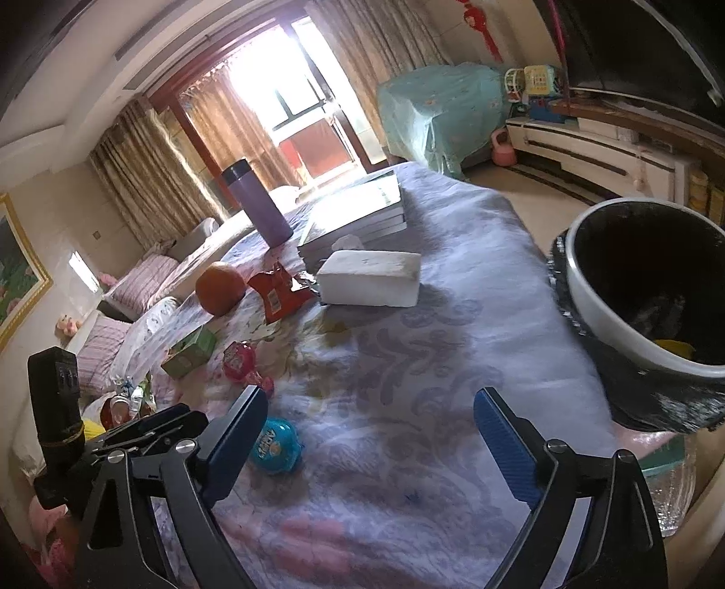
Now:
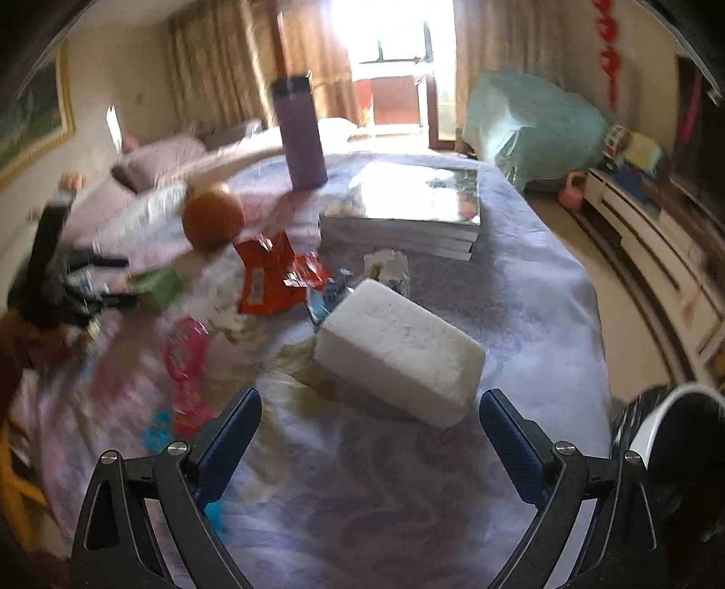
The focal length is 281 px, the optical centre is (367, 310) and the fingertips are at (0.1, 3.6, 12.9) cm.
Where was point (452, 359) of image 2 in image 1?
[396, 262]
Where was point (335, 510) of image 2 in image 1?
[369, 386]
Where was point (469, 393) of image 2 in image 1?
[412, 272]
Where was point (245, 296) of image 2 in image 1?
[268, 313]
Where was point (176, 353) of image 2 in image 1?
[233, 362]
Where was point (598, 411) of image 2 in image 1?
[520, 252]
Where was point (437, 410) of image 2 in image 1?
[401, 292]
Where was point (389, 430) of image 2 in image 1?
[383, 324]
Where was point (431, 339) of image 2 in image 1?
[381, 259]
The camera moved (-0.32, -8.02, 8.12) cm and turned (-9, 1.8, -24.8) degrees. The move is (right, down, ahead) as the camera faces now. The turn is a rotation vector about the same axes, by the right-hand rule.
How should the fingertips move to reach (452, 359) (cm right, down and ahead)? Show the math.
Match in image 1: (396, 262)
Lens distortion: small
Corrected for the turn = (396, 262) rotated by (9, -1.8, 24.8) degrees = (416, 232)
Shift in y = 232 − 359 = -127 px
Pixels from centre = 232 − 310 = -78 px
Depth = (focal length × move down − pixels from centre × move ahead) ÷ shift = (281 × (-8.02) − (-78) × 8.12) ÷ (-127) = (-2253.62 − (-633.36)) ÷ (-127) = -1620.26 ÷ (-127) = 12.8 cm
Right of the camera = (x − centre x) × depth ÷ focal length = (452 − 367) × 12.8 ÷ 281 = 3.9 cm
Down from the camera = (y − centre y) × depth ÷ focal length = (359 − 310) × 12.8 ÷ 281 = 2.2 cm
Offset = (right, down, depth) − fingertips = (3.9, 2.2, 12.8) − (0.1, 3.6, 12.9) = (3.8, -1.4, -0.1) cm
Between the fingers? maybe
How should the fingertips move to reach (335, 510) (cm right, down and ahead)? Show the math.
Match in image 1: (369, 386)
Lens distortion: too large to triangulate
Depth ≈ 10.7 cm
Right of the camera ≈ -1.5 cm
Down from the camera ≈ 9.4 cm
Offset = (right, down, depth) − fingertips = (-1.5, 9.4, 10.7) − (0.1, 3.6, 12.9) = (-1.6, 5.8, -2.2) cm
Between the fingers? no
